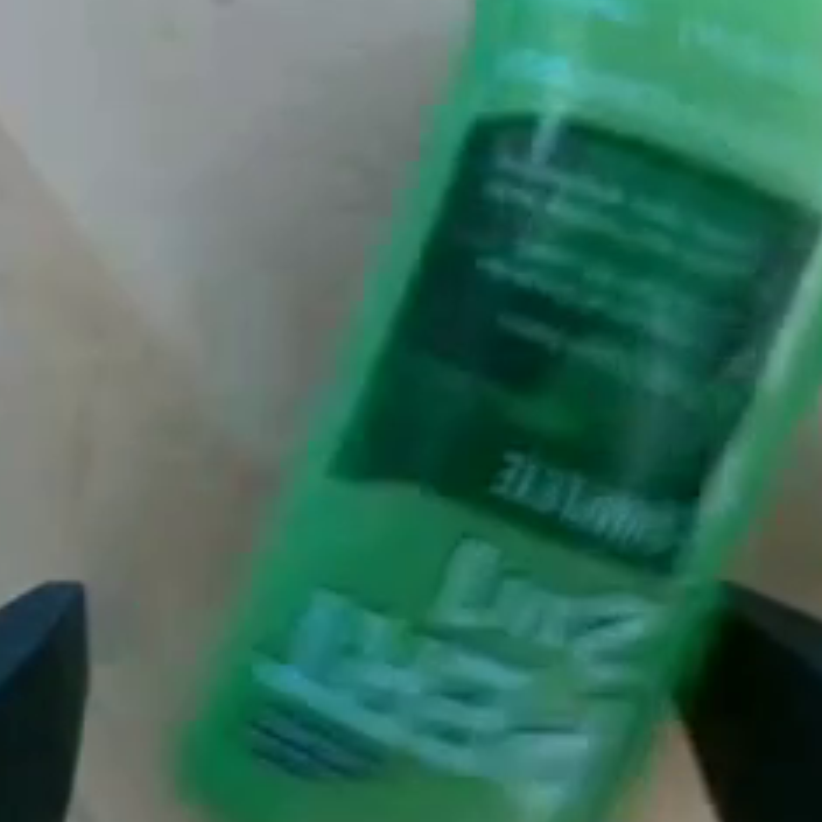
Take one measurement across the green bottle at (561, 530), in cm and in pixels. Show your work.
Actual size ≈ 3.2 cm
Edges: (312, 432), (719, 593)
Apparent size = √((719 − 312)² + (593 − 432)²) = 438 px
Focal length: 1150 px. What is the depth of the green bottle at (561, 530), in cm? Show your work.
Depth = focal length × actual size ÷ apparent size = 1150 × 3.2 ÷ 438 = 8.4 cm
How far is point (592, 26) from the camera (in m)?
0.080
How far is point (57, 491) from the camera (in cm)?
11.5
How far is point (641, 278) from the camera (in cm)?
7.8
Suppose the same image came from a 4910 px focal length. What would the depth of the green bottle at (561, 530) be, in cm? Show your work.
Depth = focal length × actual size ÷ apparent size = 4910 × 3.2 ÷ 438 = 35.9 cm
